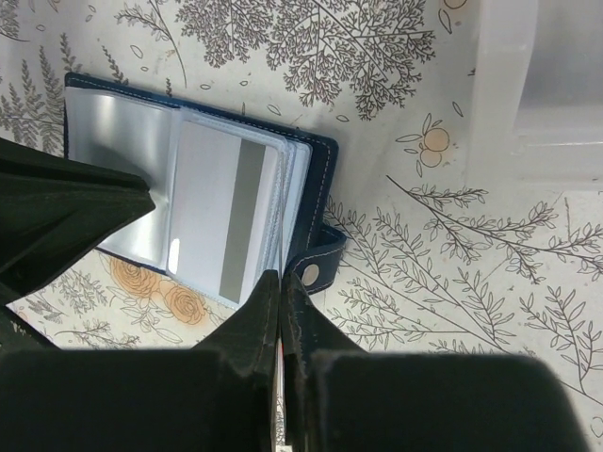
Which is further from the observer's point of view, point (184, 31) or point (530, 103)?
point (184, 31)

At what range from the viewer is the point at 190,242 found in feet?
0.70

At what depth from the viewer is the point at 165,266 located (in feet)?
0.76

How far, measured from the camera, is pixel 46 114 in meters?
0.24

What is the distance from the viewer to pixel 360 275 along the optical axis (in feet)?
0.66

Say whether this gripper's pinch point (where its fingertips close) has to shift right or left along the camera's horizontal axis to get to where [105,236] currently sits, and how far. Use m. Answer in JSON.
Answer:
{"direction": "left", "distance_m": 0.094}

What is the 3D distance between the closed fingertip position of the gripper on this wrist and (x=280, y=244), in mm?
46

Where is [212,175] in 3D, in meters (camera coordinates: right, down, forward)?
(-0.043, -0.024, 0.195)

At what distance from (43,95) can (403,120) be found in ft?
0.69

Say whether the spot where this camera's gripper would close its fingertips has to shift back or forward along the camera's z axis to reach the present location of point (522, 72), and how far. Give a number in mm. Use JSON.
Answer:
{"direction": "back", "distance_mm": 57}

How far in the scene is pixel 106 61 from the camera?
213mm

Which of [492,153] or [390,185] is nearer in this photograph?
[492,153]

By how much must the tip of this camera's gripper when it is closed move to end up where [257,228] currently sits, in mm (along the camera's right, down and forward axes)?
(-14, -19, 46)

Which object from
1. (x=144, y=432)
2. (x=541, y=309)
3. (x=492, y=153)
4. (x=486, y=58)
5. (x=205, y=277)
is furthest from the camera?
(x=205, y=277)

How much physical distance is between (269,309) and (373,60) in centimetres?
11.7

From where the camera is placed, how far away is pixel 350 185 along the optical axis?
0.620 feet

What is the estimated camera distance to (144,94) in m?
0.21

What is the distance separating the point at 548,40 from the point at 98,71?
21.1 centimetres

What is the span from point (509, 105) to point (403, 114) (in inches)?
2.84

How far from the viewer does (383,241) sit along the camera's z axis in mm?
192

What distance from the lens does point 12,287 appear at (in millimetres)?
182

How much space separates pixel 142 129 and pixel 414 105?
0.14m

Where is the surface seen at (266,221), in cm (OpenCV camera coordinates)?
(-1.7, -0.2, 19.2)

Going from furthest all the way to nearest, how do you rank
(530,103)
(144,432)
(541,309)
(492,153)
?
1. (541,309)
2. (530,103)
3. (492,153)
4. (144,432)

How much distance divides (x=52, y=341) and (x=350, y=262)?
0.25 metres

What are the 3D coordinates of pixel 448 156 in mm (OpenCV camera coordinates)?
(61, -29, 171)

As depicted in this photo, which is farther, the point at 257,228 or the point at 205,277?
the point at 205,277
